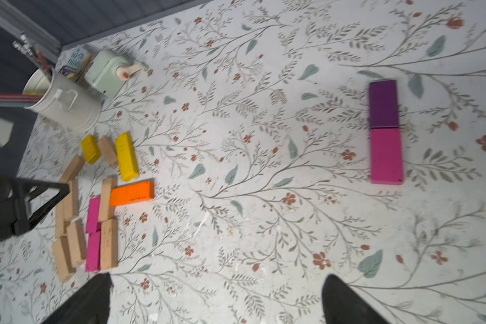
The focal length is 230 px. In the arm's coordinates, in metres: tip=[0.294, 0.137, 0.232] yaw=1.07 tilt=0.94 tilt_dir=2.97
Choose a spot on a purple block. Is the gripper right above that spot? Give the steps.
Purple block: at (384, 112)
Going straight down, the gripper lands at: (291, 271)
Gap right in the image ≈ 0.131 m
Gap up in the image ≈ 0.167 m
Image right, in the arm's axes = (cos(yaw), sin(yaw)) = (cos(1.07), sin(1.07)) = (0.480, 0.877)
Image up, in the arm's axes = (-sin(yaw), cos(yaw)) = (-0.877, 0.480)
Move = gap right × image right + gap up × image up = 0.131 × (0.480, 0.877) + 0.167 × (-0.877, 0.480) = (-0.084, 0.195) m
Target = tip + move = (0.294, 0.137) + (-0.084, 0.195) = (0.210, 0.332) m
Distance to move = √((-0.084)² + 0.195²) = 0.212 m
Lined up (within 0.02 m)? 0.212 ≥ 0.02, so no
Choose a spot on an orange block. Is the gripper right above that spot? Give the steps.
Orange block: at (139, 192)
Going straight down, the gripper lands at: (291, 271)
Gap right in the image ≈ -0.240 m
Gap up in the image ≈ 0.113 m
Image right, in the arm's axes = (cos(yaw), sin(yaw)) = (cos(1.07), sin(1.07)) = (0.480, 0.877)
Image up, in the arm's axes = (-sin(yaw), cos(yaw)) = (-0.877, 0.480)
Move = gap right × image right + gap up × image up = -0.240 × (0.480, 0.877) + 0.113 × (-0.877, 0.480) = (-0.214, -0.156) m
Target = tip + move = (0.294, 0.137) + (-0.214, -0.156) = (0.080, -0.019) m
Distance to move = √((-0.214)² + (-0.156)²) = 0.265 m
Lined up (within 0.02 m)? 0.265 ≥ 0.02, so no
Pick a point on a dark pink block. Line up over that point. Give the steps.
Dark pink block: at (94, 203)
Going straight down, the gripper lands at: (291, 271)
Gap right in the image ≈ -0.350 m
Gap up in the image ≈ 0.102 m
Image right, in the arm's axes = (cos(yaw), sin(yaw)) = (cos(1.07), sin(1.07)) = (0.480, 0.877)
Image up, in the arm's axes = (-sin(yaw), cos(yaw)) = (-0.877, 0.480)
Move = gap right × image right + gap up × image up = -0.350 × (0.480, 0.877) + 0.102 × (-0.877, 0.480) = (-0.257, -0.258) m
Target = tip + move = (0.294, 0.137) + (-0.257, -0.258) = (0.037, -0.121) m
Distance to move = √((-0.257)² + (-0.258)²) = 0.364 m
Lined up to begin with (within 0.02 m)? 0.364 ≥ 0.02, so no
